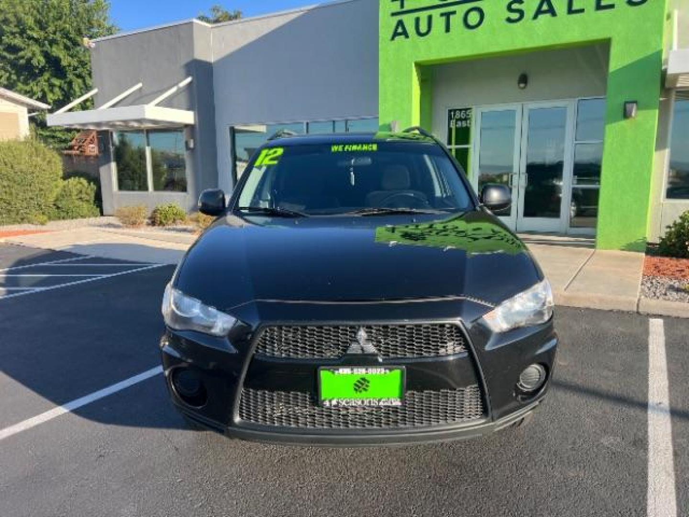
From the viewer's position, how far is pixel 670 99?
912cm

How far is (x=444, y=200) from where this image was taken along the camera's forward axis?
12.0 ft

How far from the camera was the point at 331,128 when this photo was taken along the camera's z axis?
1316 centimetres

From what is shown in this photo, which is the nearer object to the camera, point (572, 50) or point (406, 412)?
point (406, 412)

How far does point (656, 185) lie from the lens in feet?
31.0

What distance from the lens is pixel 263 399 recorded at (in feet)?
7.49

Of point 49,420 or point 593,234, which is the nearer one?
point 49,420

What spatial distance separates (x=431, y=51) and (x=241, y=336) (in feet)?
28.5

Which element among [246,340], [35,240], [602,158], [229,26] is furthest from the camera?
[229,26]

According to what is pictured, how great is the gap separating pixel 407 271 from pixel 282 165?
76.3 inches

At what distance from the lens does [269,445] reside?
116 inches

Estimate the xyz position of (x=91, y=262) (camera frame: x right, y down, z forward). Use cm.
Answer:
(-460, 7, 923)

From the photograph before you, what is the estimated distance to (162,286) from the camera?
7.07 m

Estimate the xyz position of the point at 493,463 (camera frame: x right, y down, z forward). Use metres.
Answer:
(0.80, 1.11, 2.75)

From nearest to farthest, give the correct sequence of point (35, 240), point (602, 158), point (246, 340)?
1. point (246, 340)
2. point (602, 158)
3. point (35, 240)

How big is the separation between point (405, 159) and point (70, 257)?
27.4 feet

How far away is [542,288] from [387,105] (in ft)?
27.2

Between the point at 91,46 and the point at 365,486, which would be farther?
the point at 91,46

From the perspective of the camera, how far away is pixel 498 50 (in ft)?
29.2

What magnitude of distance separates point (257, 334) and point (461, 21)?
28.3 ft

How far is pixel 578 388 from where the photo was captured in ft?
12.0

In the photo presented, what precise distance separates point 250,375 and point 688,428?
267 centimetres

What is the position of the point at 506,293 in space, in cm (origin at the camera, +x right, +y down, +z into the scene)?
(76, 16, 240)
